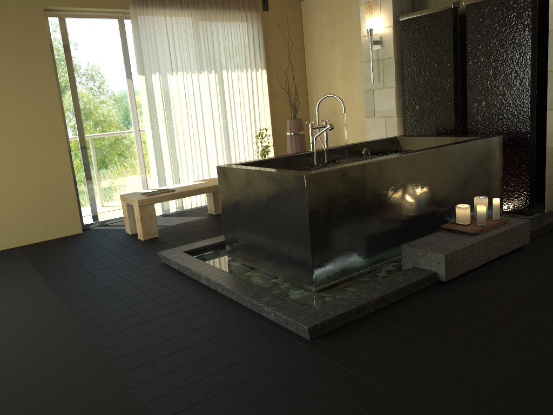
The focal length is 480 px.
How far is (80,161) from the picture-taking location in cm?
524

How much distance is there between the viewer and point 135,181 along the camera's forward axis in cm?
563

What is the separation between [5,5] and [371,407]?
15.7 ft

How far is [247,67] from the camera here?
20.0ft

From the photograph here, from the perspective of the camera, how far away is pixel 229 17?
5879 mm

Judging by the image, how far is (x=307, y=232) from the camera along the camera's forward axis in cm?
287

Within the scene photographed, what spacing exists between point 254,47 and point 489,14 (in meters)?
2.92

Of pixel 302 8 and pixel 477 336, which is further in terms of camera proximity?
pixel 302 8

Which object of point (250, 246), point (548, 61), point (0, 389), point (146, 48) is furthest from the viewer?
point (146, 48)

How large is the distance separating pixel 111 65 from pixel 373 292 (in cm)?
407

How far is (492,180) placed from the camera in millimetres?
3963

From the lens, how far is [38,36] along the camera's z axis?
4.72m

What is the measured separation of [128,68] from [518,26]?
13.0ft

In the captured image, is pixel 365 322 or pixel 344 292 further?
pixel 344 292

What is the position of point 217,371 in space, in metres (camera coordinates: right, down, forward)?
(-0.27, 0.78, 2.19)

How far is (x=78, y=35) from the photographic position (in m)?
5.09

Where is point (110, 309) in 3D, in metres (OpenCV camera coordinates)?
(-1.04, 0.69, 3.01)

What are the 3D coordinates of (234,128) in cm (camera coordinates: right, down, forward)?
(-54, -91, 607)

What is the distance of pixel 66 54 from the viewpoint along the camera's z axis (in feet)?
16.6

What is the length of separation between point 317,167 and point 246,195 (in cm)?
79

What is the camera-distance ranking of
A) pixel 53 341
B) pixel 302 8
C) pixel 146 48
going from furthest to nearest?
pixel 302 8
pixel 146 48
pixel 53 341

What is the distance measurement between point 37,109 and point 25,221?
44.7 inches
